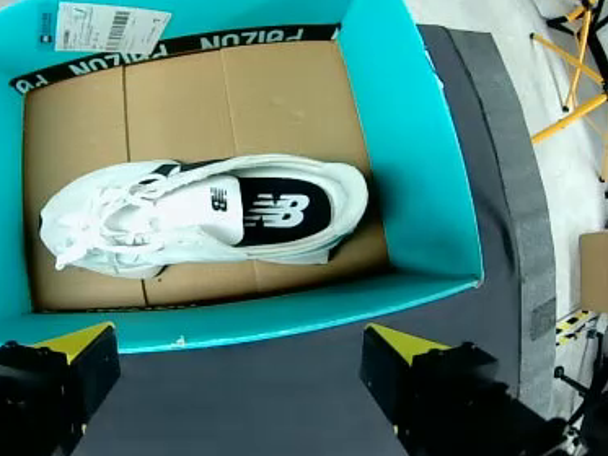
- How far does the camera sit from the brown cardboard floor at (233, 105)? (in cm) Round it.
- 34 centimetres
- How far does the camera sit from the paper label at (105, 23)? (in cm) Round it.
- 24 centimetres
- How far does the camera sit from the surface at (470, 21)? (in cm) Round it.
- 141 centimetres
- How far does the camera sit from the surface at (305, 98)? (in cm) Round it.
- 36 centimetres
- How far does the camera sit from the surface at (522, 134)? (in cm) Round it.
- 42 centimetres
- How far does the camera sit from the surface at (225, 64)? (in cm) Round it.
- 34 centimetres
